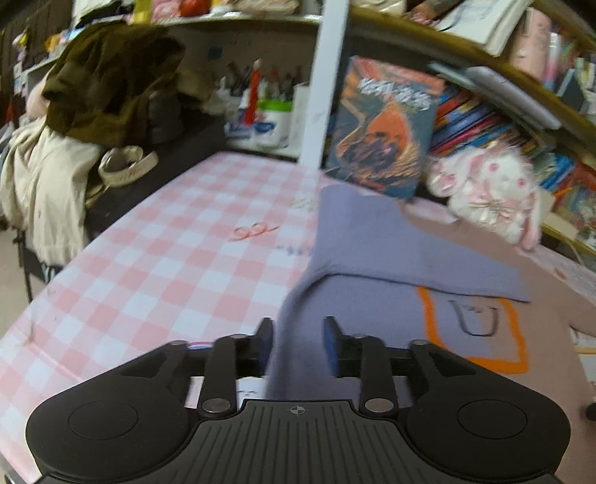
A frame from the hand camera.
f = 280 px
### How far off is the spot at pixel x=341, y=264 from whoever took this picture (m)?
0.269 metres

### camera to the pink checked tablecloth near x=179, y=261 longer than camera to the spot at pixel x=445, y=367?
yes

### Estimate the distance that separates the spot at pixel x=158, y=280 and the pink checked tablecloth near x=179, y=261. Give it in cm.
3.3 centimetres

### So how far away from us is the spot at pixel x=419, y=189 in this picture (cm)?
49.2 centimetres

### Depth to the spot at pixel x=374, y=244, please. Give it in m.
0.300 metres

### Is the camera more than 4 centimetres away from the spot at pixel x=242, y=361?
yes

